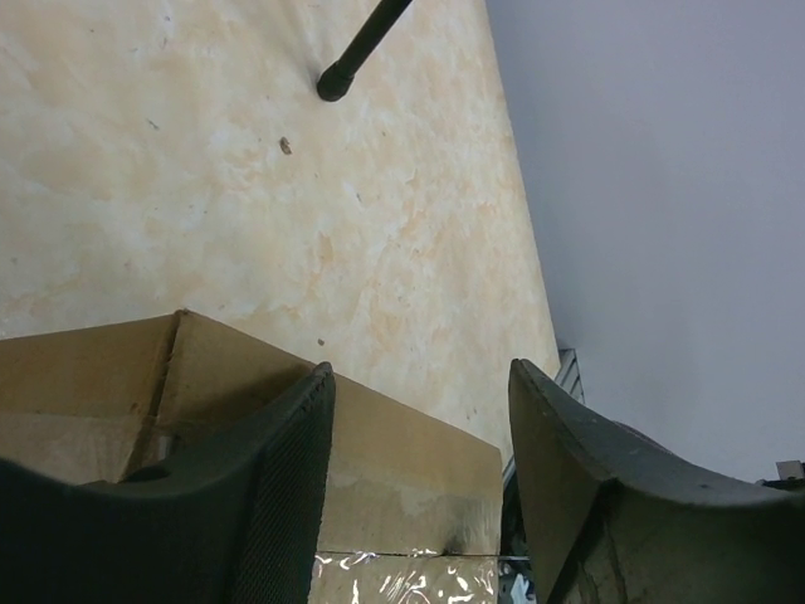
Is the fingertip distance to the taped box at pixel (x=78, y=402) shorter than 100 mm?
Yes
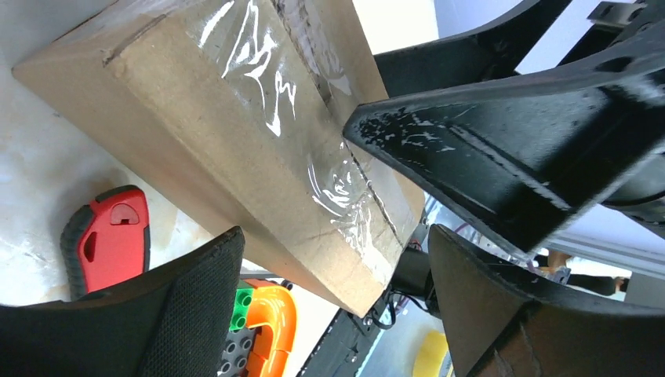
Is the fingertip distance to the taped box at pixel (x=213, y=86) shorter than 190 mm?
Yes
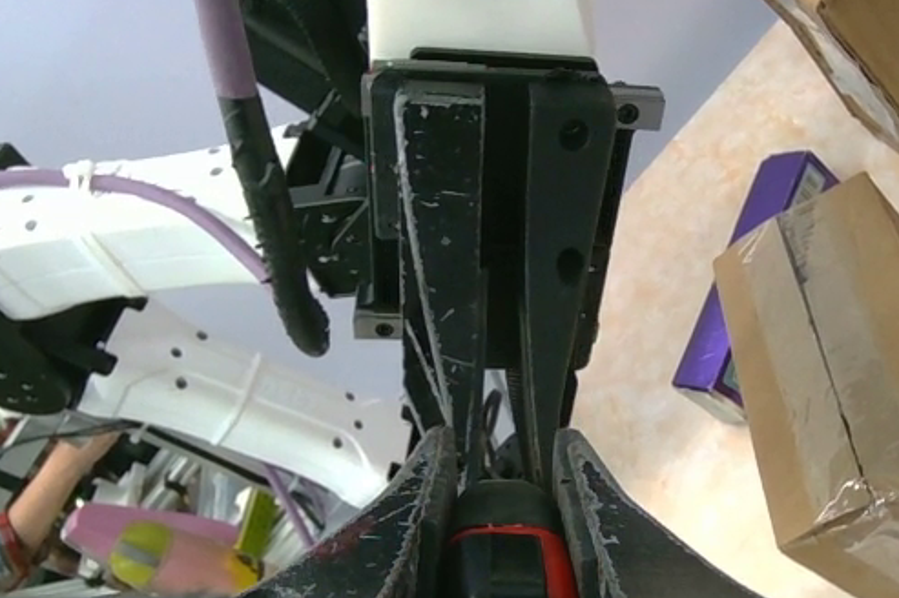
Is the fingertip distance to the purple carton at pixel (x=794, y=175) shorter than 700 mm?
Yes
